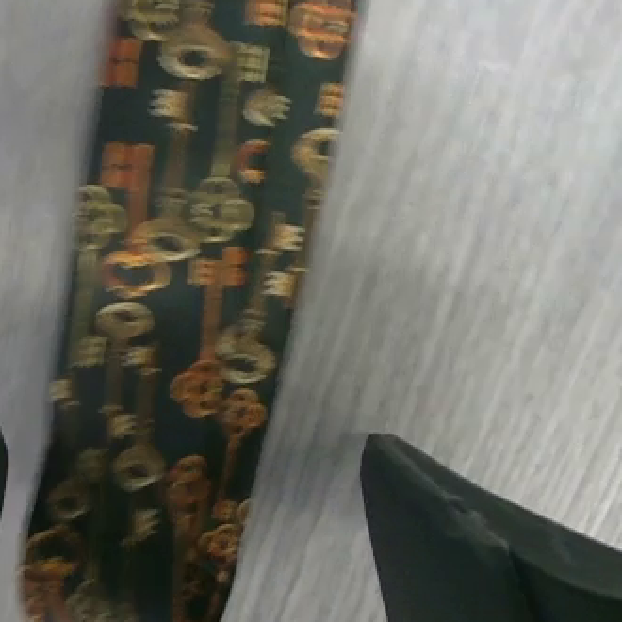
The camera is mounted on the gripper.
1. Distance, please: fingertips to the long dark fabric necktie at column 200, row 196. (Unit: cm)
It's 4.9 centimeters.
